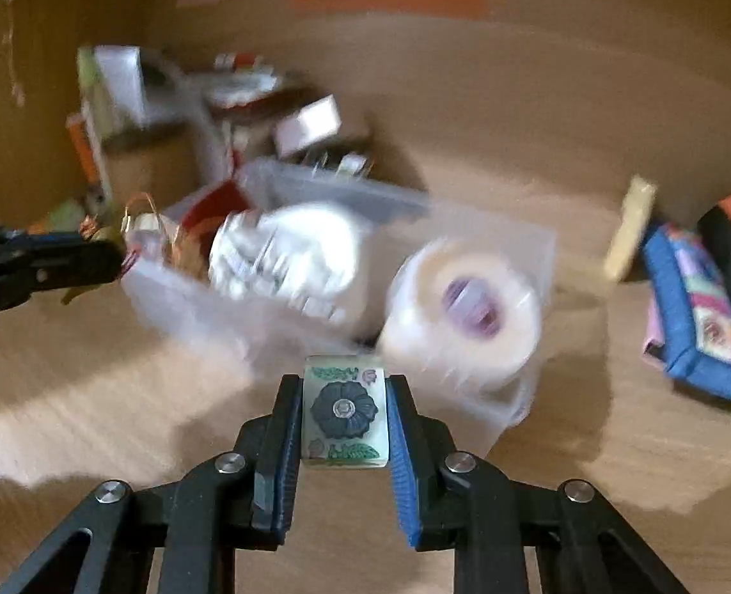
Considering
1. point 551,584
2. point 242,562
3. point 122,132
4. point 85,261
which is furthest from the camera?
point 122,132

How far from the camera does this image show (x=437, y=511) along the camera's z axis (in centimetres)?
6.7

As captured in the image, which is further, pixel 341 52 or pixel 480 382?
pixel 341 52

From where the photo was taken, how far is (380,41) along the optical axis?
1.112ft

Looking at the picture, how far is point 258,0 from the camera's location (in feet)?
1.14

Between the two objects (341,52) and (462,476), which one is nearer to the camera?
(462,476)

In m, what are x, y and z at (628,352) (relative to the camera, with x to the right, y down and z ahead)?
(0.210, 0.044, 0.262)

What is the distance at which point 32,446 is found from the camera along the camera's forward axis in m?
0.18

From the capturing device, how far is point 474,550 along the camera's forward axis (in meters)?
0.05

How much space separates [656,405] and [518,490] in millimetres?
237

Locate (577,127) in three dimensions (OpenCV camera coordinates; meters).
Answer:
(0.203, -0.158, 0.311)

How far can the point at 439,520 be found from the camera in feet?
0.21

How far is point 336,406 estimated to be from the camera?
11.5 cm

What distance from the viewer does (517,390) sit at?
0.15 metres

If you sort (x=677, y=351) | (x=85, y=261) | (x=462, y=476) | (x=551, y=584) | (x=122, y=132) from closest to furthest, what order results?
(x=551, y=584)
(x=462, y=476)
(x=85, y=261)
(x=677, y=351)
(x=122, y=132)

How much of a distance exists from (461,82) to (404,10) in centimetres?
9.2

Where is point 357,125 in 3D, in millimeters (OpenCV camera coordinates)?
(-7, -176, 378)

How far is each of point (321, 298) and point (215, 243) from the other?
2.99 inches

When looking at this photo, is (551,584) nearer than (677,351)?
Yes

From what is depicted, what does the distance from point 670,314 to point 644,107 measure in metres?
0.20

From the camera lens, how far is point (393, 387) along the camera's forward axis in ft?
0.37

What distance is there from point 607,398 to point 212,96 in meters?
0.41

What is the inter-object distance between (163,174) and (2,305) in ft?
0.86
